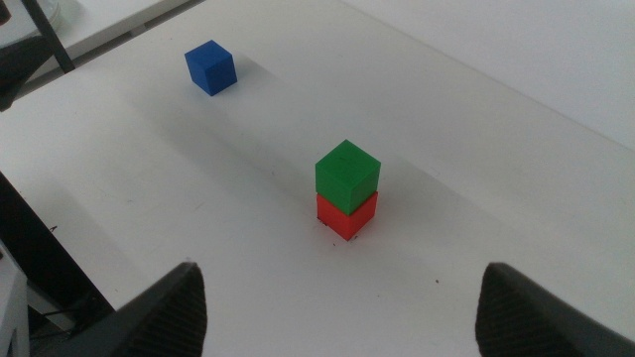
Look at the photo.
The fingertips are 14 inches off the table.
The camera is 19 inches above the table.
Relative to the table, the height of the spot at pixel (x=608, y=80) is 3 inches.
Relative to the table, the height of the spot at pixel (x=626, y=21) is 6 inches.
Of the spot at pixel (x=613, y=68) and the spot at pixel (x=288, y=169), the spot at pixel (x=613, y=68) is higher.
